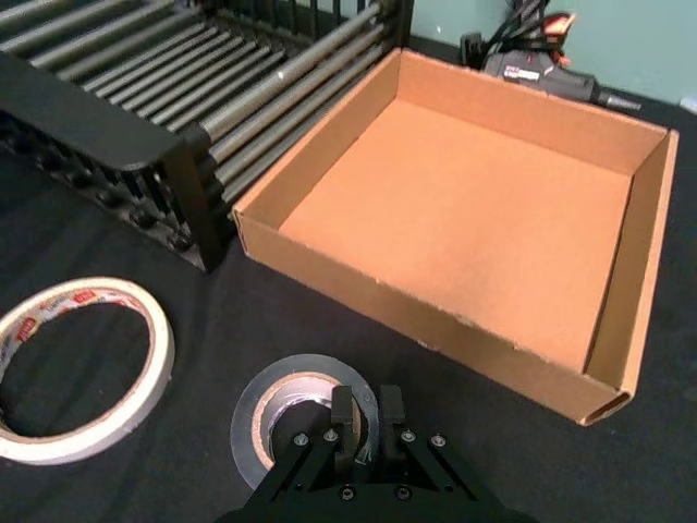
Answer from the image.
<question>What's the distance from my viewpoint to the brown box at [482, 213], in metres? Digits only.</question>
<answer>0.277</answer>
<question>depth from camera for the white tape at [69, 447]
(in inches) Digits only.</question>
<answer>7.0</answer>
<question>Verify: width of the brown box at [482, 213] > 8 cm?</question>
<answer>Yes.</answer>
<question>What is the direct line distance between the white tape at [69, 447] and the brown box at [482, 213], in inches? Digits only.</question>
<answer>9.9</answer>
